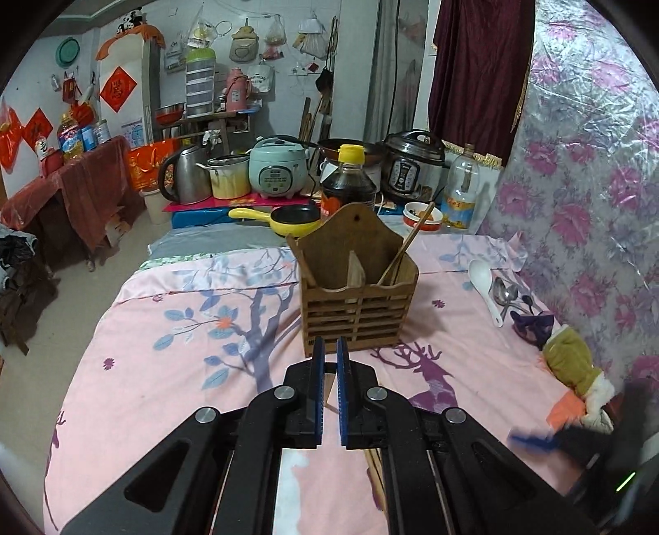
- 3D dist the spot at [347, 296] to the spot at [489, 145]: 69.6 centimeters
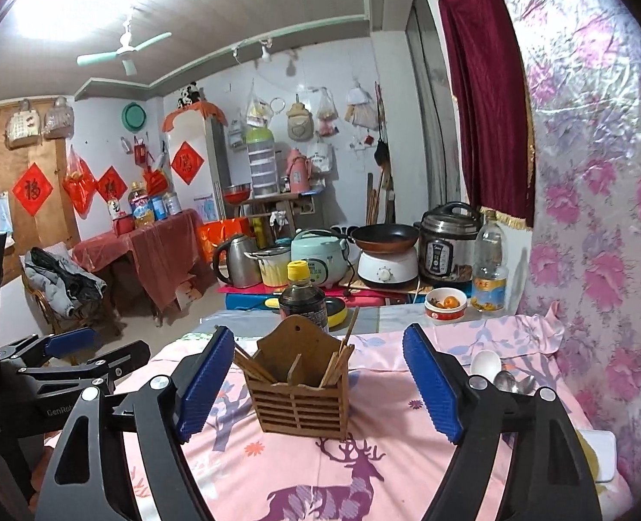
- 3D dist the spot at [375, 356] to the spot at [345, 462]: 27.6 centimeters
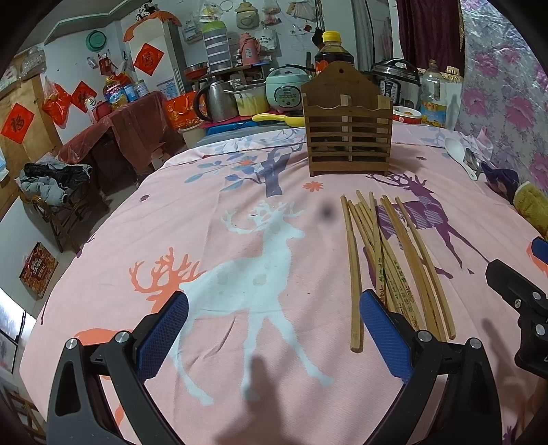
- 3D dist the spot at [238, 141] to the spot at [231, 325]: 49.8 centimeters
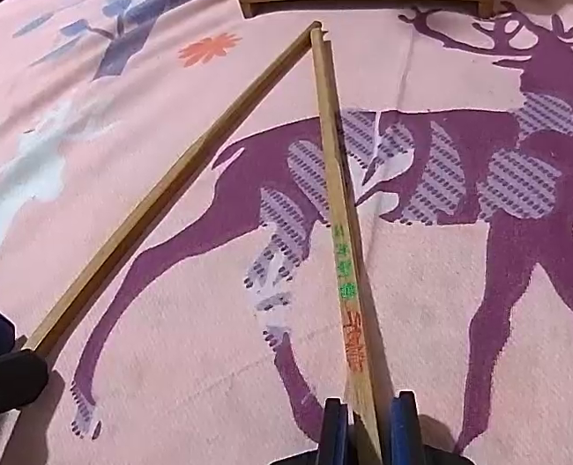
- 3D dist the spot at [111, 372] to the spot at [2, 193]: 13.2 centimeters
